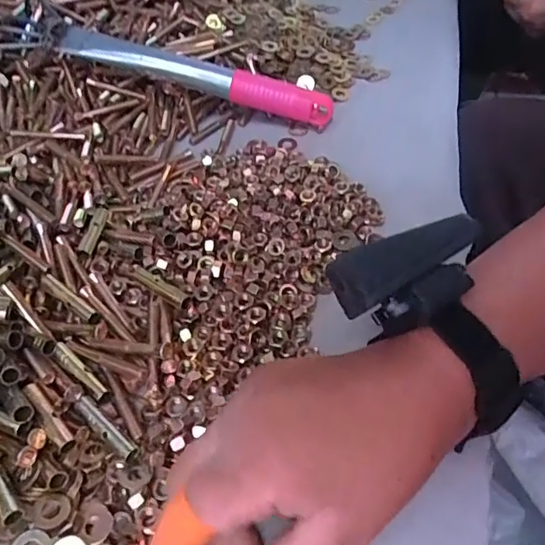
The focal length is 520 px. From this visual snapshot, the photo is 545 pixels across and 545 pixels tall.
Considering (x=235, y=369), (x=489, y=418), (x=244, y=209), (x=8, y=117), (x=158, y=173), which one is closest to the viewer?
(x=489, y=418)

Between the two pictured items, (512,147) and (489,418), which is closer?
(489,418)

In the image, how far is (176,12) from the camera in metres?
0.49

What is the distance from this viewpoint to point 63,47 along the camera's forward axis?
0.43 metres

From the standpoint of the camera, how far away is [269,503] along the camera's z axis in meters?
0.20

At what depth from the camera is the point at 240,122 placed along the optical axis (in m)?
0.45

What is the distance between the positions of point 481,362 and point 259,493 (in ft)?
0.36

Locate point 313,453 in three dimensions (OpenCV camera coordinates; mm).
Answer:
(15, 68, 199)

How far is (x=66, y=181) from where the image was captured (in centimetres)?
37.7

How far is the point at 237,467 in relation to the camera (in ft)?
0.65

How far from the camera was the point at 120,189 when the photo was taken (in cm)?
39.2

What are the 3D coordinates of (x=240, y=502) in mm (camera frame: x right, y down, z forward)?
(-12, 85, 195)

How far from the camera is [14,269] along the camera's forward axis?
1.048 ft

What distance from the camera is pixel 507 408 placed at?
0.23 meters

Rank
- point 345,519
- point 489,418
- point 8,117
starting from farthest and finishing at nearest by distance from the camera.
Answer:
point 8,117, point 489,418, point 345,519

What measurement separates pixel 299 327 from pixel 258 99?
206 millimetres

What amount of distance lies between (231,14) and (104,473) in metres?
0.43

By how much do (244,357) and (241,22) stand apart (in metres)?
0.36

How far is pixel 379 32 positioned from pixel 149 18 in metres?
0.23

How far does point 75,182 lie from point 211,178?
0.10 metres

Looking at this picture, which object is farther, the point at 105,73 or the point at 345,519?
the point at 105,73

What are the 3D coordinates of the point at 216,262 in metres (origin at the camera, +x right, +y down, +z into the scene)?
(-0.036, -0.006, 0.338)

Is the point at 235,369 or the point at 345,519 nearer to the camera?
the point at 345,519
